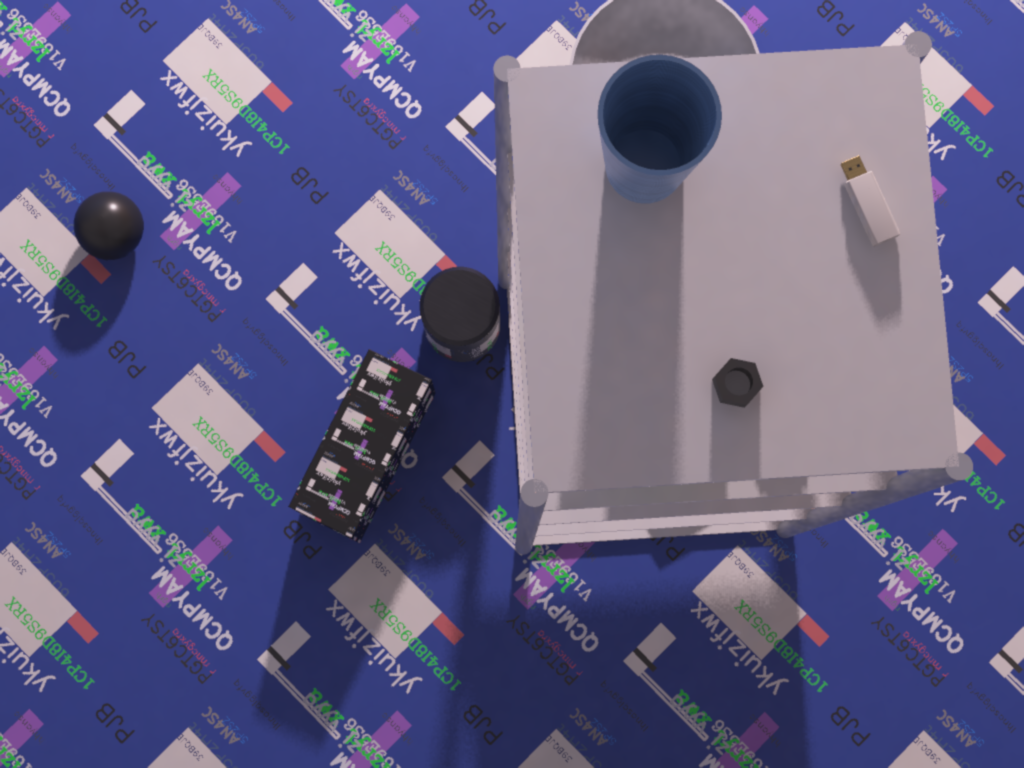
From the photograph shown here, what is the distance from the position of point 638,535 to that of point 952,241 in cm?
42.7

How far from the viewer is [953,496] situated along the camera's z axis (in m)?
1.740

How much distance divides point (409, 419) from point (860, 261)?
65.3 cm

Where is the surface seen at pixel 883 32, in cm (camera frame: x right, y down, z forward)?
(37.2, -35.2, 180.3)

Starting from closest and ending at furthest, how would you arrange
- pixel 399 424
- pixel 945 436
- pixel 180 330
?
pixel 945 436, pixel 399 424, pixel 180 330

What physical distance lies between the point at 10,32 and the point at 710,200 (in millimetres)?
975

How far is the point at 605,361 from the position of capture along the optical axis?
107.5cm

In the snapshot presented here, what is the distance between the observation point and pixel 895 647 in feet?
5.643

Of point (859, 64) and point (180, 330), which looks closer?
point (859, 64)

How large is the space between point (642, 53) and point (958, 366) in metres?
0.439

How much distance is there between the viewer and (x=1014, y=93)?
179.5cm

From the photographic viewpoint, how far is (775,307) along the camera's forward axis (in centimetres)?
108.0

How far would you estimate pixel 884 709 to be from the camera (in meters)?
1.712

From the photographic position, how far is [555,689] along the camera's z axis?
1714 mm

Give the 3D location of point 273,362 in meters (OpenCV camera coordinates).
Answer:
(-0.233, -0.021, 1.755)

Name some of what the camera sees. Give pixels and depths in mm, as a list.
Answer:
- nut (748, 371): 1062 mm
- USB stick (869, 202): 1080 mm

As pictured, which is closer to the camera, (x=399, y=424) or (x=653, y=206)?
(x=653, y=206)

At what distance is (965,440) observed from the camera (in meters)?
1.747
